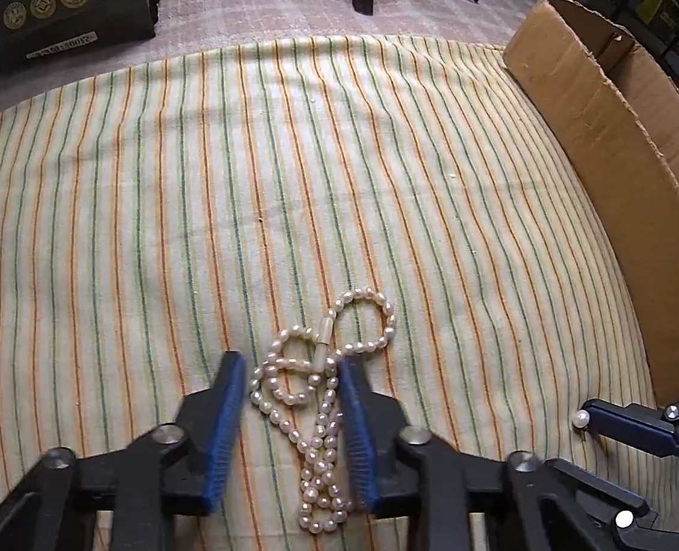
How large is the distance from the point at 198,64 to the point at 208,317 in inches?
4.96

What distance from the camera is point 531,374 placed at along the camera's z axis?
0.451 feet

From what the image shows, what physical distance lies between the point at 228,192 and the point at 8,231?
0.098m

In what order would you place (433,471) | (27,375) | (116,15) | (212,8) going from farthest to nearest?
(212,8)
(116,15)
(27,375)
(433,471)

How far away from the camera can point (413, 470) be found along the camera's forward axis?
74mm

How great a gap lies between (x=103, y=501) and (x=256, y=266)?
0.298ft

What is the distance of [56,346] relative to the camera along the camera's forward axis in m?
0.102

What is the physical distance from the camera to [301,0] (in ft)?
0.647

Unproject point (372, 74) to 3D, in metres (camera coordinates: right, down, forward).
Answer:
(0.020, -0.103, 0.172)

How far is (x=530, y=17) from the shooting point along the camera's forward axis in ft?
0.551

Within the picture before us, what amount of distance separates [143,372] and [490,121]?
0.204 m

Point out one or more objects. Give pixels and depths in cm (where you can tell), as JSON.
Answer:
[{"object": "cloth", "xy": [108, 252], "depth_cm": 11.6}, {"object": "pearl necklace", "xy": [318, 409]}]

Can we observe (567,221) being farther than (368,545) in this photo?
Yes

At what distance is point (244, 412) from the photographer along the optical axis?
111 millimetres

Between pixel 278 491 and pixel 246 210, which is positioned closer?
pixel 278 491

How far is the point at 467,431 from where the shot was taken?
4.90 inches

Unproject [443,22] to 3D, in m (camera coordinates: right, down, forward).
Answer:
(0.084, -0.185, 0.221)

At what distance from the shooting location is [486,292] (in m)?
0.145
